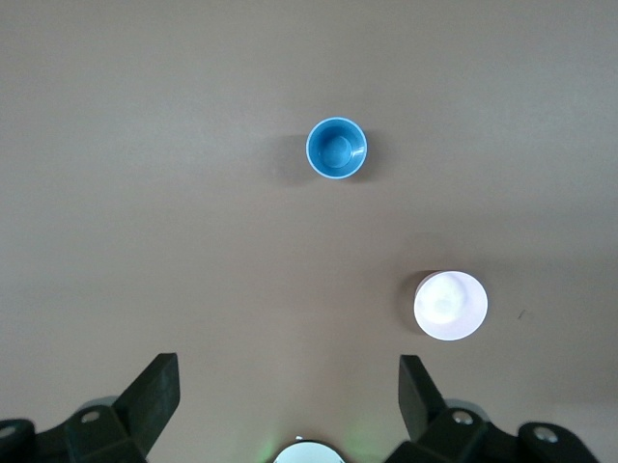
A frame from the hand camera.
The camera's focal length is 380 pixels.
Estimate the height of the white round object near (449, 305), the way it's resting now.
2.9 centimetres
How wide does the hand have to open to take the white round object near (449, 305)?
11.8 centimetres
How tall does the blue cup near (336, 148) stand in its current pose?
7.5 centimetres
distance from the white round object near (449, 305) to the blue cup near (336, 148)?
32.8 centimetres
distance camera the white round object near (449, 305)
63.9 centimetres
